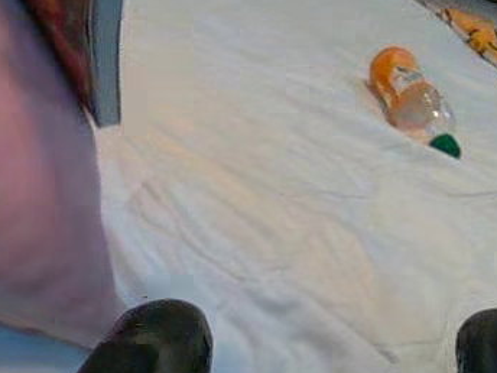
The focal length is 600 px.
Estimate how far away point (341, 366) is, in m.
0.378
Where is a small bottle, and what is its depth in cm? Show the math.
Pixel: (419, 112)
Endpoints: (393, 123), (437, 91)
Size in the image = √((437 - 393)² + (123 - 91)²) = 54 px
Actual size ≈ 6.2 cm
Depth = focal length × actual size / size in the image = 600 × 6.2 / 54 = 68.9 cm
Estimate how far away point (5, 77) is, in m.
0.243
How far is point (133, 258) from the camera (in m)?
0.360
